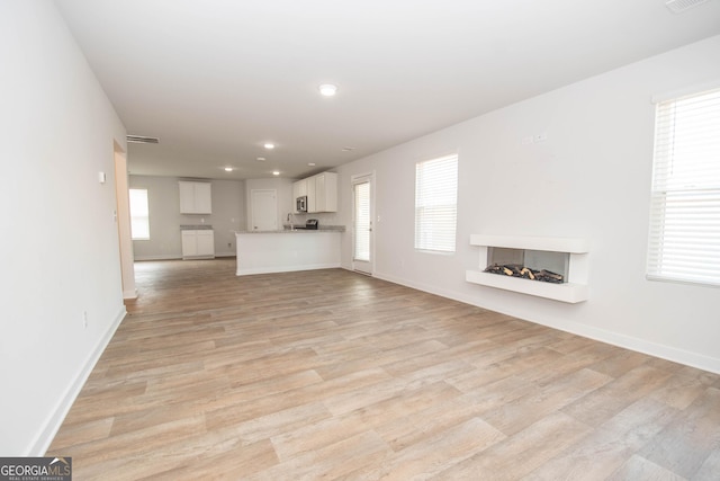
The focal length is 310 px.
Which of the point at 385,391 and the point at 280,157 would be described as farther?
the point at 280,157

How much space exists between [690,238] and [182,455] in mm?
3733

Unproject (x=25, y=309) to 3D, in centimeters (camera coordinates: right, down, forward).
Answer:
(-156, 32, 144)

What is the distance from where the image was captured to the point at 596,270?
2.97m

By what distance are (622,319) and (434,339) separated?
1.69 m

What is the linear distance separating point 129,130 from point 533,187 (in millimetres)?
5483

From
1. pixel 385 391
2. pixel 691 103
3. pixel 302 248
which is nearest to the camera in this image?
pixel 385 391

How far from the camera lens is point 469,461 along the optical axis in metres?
1.47

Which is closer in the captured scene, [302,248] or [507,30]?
[507,30]

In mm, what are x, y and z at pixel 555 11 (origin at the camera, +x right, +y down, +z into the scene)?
(1283, -1501, 2035)

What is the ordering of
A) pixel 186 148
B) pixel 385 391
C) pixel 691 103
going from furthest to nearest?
pixel 186 148, pixel 691 103, pixel 385 391

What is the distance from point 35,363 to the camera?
1.52 meters

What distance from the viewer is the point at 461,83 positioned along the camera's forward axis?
3074 mm

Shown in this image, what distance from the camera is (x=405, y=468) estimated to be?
142 centimetres

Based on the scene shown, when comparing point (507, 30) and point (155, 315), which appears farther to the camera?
point (155, 315)

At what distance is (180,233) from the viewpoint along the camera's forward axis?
31.2 feet

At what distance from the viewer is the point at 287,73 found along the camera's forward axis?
284 cm

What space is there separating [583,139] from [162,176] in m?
10.2

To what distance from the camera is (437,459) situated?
148 cm

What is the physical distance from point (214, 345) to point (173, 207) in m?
8.18

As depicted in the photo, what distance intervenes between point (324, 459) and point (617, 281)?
2.95 meters

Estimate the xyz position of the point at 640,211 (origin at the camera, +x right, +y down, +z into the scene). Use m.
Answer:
(2.43, -0.25, 2.68)

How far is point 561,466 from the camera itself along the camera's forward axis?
1438 millimetres
